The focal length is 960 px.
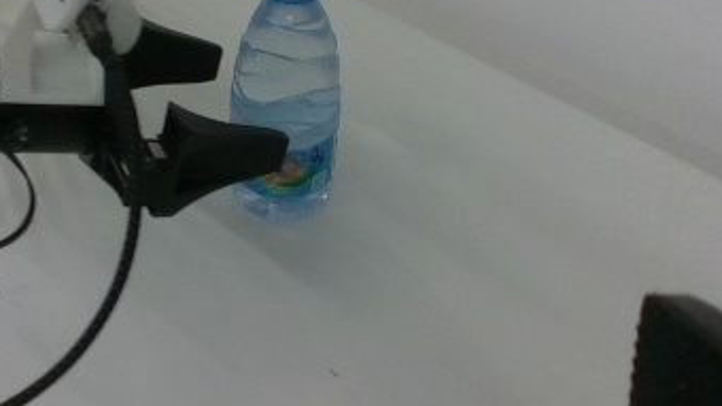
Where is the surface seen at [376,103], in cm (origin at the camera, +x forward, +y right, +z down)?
(66.3, 1.1, -6.9)

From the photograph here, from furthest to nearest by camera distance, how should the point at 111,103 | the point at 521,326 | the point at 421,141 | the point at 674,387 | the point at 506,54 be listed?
the point at 506,54 → the point at 421,141 → the point at 521,326 → the point at 111,103 → the point at 674,387

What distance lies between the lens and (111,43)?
0.415 m

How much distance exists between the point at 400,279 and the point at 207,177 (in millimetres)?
149

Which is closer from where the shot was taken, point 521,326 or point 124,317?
point 124,317

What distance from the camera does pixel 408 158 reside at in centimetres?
62.6

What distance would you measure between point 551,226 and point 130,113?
0.283 metres

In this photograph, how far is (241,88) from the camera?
53.4cm

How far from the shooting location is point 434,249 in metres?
0.569

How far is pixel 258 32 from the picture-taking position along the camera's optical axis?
1.681 feet

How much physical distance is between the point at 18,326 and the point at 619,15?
0.467 m

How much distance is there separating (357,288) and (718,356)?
43.5cm

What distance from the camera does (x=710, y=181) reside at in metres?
0.652

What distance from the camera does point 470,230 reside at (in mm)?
586

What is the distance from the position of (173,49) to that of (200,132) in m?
0.110

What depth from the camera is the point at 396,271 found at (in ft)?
1.810

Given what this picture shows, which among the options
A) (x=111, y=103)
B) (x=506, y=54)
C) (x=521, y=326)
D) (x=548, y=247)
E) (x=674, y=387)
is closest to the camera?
(x=674, y=387)

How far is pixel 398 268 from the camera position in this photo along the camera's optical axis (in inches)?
21.79

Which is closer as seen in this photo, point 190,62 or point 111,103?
point 111,103

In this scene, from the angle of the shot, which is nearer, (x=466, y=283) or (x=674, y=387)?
(x=674, y=387)

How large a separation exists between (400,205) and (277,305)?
11.4 cm

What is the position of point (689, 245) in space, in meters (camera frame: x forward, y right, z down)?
(0.605, 0.194, 0.025)

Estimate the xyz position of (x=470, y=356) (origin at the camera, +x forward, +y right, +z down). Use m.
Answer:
(0.516, 0.056, 0.079)
